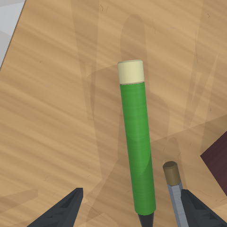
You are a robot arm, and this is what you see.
* **viewer distance to the marker at x=138, y=138 (inches):** 4.9
* **pixel x=92, y=146 distance from lens (inches):** 5.8
* **nearer the camera, pixel x=29, y=59 or pixel x=11, y=221:** pixel x=29, y=59
* **pixel x=28, y=152 depth from viewpoint (inches):** 6.1
* **pixel x=43, y=211 or pixel x=146, y=2 nearer camera:** pixel x=146, y=2
* **pixel x=79, y=19 distance from viewpoint (inches):** 5.1
* **the marker at x=138, y=138 to pixel x=28, y=152 straight line (inches):** 3.2
